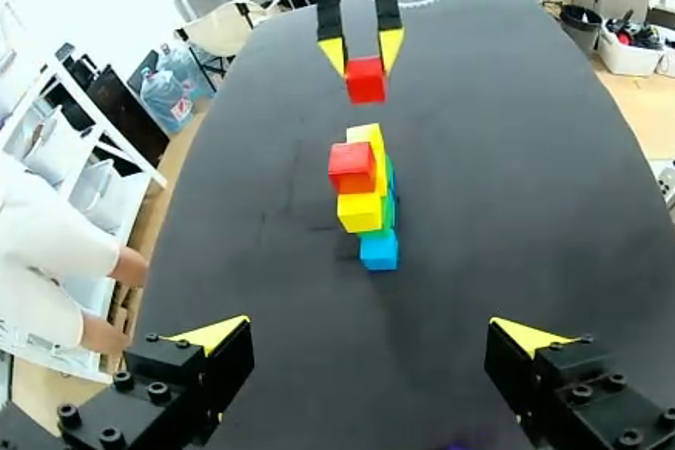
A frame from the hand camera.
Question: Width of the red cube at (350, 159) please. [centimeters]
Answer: Roughly 3.4 cm.

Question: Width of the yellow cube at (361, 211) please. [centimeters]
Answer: Roughly 3.5 cm.

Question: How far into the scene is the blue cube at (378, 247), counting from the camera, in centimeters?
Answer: Roughly 29.3 cm.

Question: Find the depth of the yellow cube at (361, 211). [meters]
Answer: Roughly 0.250 m.

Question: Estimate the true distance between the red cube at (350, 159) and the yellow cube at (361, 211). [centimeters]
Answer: Roughly 4.1 cm.

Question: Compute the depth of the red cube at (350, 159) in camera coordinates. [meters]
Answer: Roughly 0.241 m.

